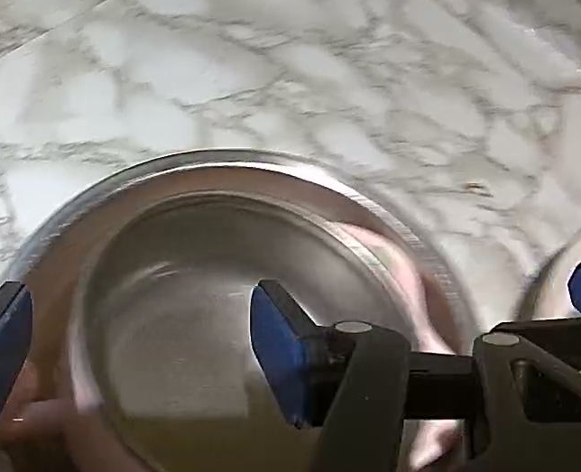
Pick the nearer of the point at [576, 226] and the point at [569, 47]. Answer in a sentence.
Looking at the point at [576, 226] and the point at [569, 47], what sits nearer the lens is the point at [576, 226].
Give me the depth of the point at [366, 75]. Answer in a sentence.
Seen from the camera, the point at [366, 75] lies at a depth of 0.403 meters.
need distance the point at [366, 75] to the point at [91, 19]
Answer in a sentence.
The point at [91, 19] lies at a distance from the point at [366, 75] of about 0.175 meters.
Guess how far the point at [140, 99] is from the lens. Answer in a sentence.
The range from the camera to the point at [140, 99] is 0.366 meters.
